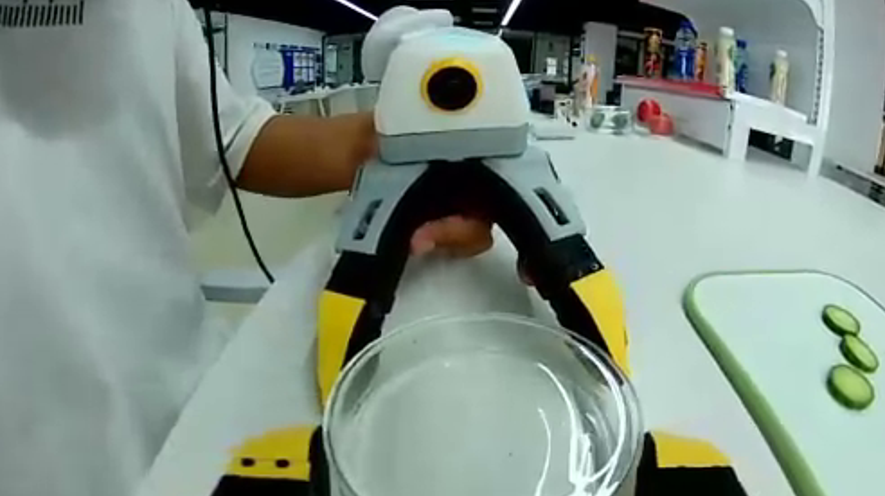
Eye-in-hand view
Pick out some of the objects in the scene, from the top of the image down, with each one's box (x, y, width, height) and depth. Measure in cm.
- blue bottle: [673, 22, 23, 59], 89.9 cm
- white bottle: [716, 27, 20, 63], 72.3 cm
- white bottle: [770, 49, 20, 55], 74.5 cm

